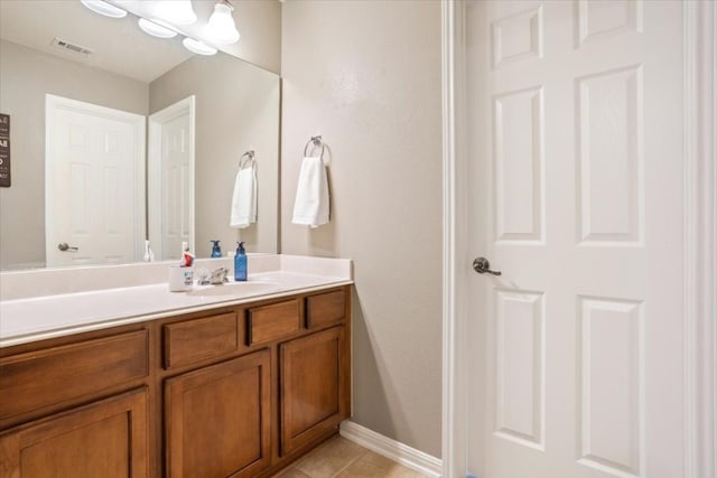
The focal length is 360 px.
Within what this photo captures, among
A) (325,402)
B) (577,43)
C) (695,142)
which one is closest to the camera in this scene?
(695,142)

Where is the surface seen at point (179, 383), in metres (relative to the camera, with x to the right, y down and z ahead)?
(-0.60, 0.49, 1.22)

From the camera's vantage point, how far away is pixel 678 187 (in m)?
1.17

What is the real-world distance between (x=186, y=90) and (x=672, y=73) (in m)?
2.00

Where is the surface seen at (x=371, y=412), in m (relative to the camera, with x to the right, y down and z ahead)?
(0.07, 0.88, 1.84)

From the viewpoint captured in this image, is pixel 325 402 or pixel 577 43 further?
pixel 325 402

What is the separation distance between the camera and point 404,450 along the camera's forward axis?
5.63 feet

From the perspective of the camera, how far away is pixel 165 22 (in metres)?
1.73

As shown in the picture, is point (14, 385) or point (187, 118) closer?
point (14, 385)

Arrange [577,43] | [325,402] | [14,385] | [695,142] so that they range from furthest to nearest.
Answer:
1. [325,402]
2. [577,43]
3. [695,142]
4. [14,385]

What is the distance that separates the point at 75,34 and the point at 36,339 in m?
1.27

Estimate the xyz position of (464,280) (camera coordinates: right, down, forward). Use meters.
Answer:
(0.46, 0.18, 1.58)

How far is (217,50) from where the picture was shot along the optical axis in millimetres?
1925

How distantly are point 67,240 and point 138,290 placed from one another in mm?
326

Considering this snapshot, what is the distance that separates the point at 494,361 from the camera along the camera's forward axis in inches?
60.4

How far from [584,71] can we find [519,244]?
673 mm

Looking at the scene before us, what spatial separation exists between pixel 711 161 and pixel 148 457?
1971 mm

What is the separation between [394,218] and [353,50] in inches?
36.2

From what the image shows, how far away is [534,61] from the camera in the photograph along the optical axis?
56.1 inches

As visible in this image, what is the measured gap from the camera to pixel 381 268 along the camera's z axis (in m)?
1.80

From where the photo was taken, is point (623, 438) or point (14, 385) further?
point (623, 438)

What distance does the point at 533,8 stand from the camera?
4.66 ft

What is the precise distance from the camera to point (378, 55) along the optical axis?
1.80 m
